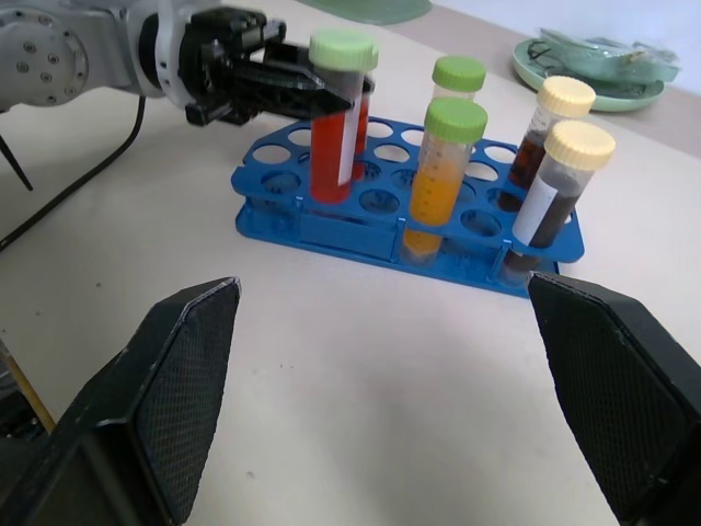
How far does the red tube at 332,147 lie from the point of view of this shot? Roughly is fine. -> 26 cm.
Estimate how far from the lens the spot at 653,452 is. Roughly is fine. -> 6 cm.
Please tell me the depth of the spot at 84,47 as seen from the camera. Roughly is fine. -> 25 cm.
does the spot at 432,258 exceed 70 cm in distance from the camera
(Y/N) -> N.
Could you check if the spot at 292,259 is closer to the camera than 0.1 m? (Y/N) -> N.
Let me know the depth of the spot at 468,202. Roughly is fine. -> 30 cm.
